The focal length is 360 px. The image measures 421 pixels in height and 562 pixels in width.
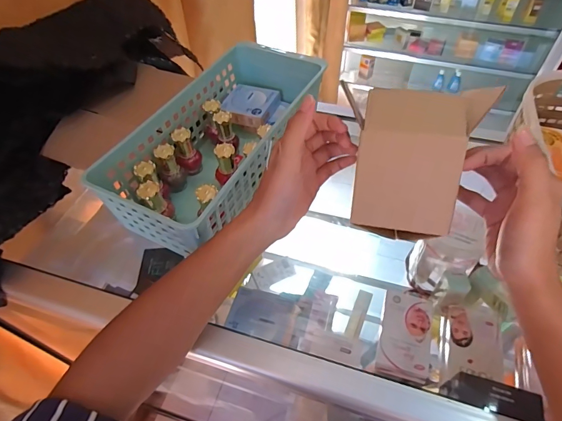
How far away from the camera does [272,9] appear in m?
1.77

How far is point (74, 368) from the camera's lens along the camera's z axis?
0.953ft

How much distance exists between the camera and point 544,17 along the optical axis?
5.405 feet

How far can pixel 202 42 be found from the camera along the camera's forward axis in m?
0.74

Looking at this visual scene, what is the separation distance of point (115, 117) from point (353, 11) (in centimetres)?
151.3

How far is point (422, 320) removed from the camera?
0.53 m

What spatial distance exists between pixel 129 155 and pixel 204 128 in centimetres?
12.0

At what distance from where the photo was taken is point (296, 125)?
278 millimetres

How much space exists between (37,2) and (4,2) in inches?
1.90

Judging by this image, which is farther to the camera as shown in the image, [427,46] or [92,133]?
[427,46]

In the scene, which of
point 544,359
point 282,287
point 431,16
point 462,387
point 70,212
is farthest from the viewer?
point 431,16

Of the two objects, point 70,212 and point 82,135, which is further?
point 70,212

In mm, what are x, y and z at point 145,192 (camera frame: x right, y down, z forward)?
(-138, -18, 369)

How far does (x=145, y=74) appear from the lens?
20.79 inches

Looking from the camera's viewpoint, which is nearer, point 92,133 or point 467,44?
point 92,133

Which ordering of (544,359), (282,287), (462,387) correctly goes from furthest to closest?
(282,287)
(462,387)
(544,359)

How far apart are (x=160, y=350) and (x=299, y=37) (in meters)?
1.24

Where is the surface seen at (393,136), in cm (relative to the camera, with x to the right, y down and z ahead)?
(9.0, -5.9, 28.3)

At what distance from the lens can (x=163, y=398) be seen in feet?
4.04

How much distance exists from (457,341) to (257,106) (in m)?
0.43

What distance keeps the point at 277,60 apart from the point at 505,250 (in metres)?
0.37

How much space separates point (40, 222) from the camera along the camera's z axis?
0.71 metres

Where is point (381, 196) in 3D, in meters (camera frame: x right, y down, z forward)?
(0.083, -0.012, 0.296)
